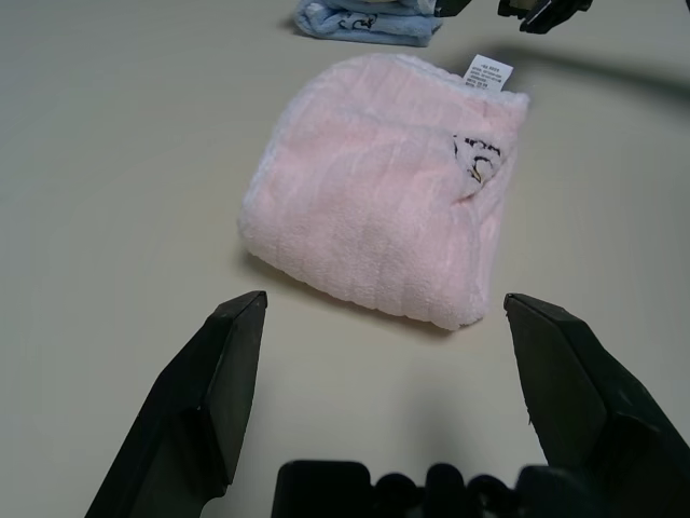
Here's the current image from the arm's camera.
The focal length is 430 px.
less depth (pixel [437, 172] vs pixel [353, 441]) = pixel [353, 441]
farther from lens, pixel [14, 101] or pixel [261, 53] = pixel [261, 53]
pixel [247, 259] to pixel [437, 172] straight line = 11.0 centimeters
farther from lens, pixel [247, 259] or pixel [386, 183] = pixel [247, 259]
